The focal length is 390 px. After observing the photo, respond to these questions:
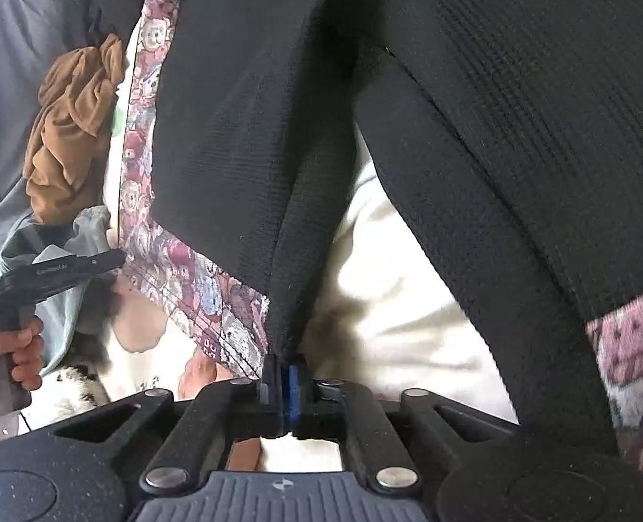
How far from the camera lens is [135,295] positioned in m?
0.38

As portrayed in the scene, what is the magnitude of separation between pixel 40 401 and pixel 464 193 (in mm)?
588

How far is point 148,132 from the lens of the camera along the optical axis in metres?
0.35

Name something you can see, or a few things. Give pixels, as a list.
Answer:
- black knit garment (267, 89)

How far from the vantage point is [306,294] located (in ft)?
0.48

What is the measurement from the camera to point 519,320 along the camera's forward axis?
97 mm

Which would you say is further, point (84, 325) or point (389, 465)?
point (84, 325)

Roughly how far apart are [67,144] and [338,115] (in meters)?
0.47

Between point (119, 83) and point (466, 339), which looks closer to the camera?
point (466, 339)

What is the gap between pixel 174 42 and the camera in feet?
1.03

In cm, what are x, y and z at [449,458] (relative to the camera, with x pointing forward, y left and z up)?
(6.4, -2.5, -3.7)

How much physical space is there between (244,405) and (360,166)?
0.10 m

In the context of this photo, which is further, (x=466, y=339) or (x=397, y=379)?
(x=397, y=379)

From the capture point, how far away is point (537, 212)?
0.09 meters

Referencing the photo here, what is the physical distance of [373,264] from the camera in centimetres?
14.1

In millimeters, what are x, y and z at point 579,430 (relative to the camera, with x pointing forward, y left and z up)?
(75, -66, -41)

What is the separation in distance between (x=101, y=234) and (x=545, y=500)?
55.2cm

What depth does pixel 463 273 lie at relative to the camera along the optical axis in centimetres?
11.0
